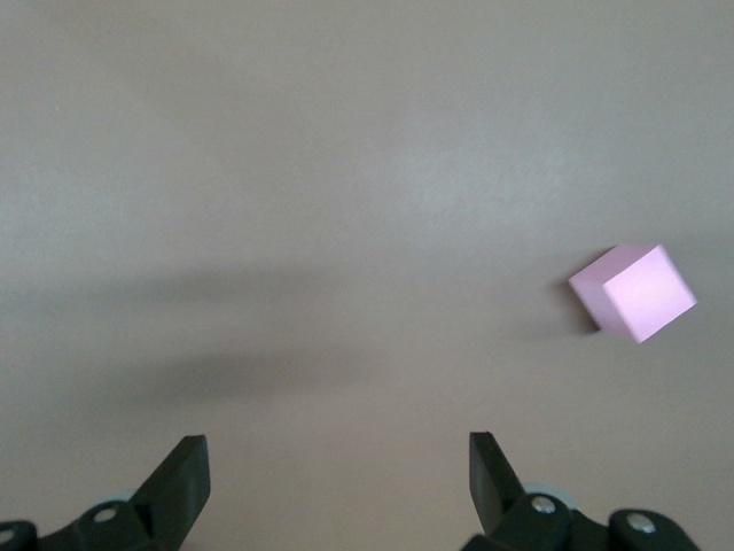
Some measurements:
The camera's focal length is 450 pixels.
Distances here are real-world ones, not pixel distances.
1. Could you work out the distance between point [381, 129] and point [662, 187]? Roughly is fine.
Roughly 28 cm.
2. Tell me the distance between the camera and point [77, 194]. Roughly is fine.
Roughly 40 cm.
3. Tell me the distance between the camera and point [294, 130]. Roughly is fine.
Roughly 40 cm.
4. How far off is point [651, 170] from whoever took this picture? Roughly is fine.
Roughly 42 cm.
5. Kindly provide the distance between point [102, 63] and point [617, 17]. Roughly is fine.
Roughly 47 cm.
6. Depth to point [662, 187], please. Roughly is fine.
Roughly 43 cm.
